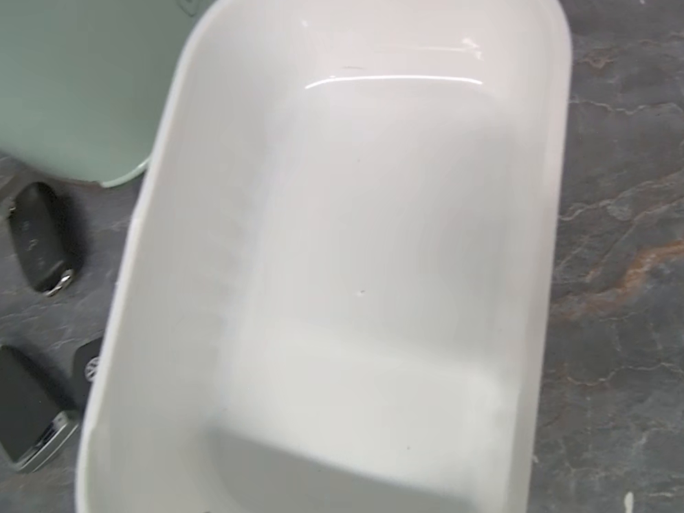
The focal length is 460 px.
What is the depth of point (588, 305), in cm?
20.2
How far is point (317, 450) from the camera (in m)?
0.215
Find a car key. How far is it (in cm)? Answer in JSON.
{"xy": [40, 223], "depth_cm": 27.7}
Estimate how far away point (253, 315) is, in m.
0.237
